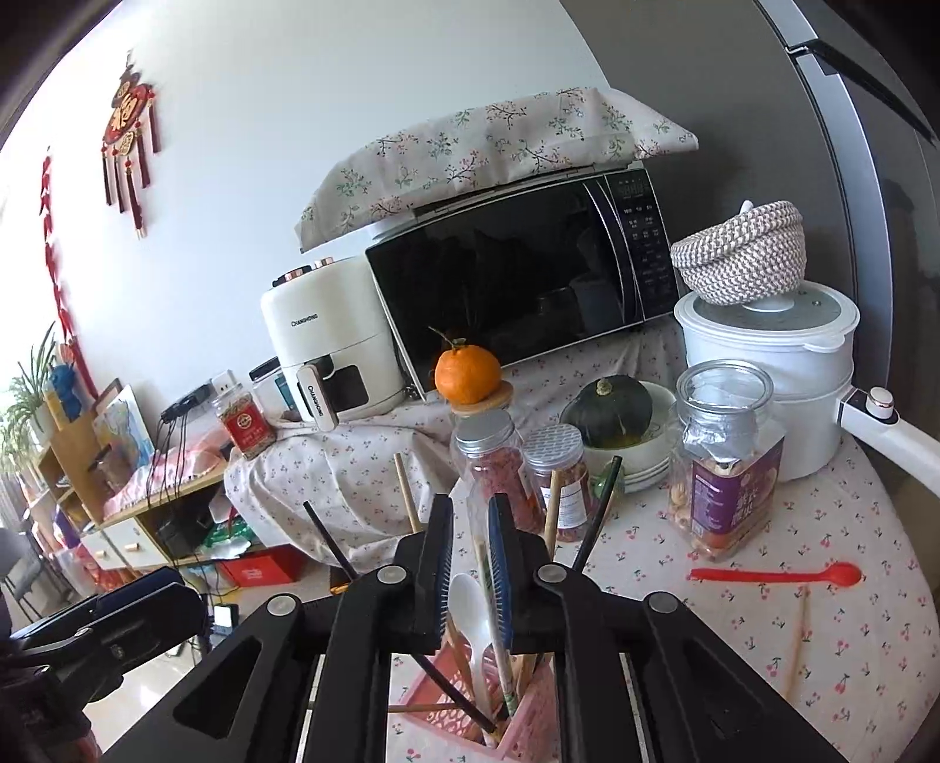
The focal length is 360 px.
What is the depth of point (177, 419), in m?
0.812
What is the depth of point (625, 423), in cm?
37.4
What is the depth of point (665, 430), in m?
0.348
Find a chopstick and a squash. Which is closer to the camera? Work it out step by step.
Chopstick: pixel (481, 722), depth ~ 17.0 cm
Squash: pixel (468, 374), depth ~ 42.5 cm
Comparison: 17.0 < 42.5
Closer to the camera: chopstick
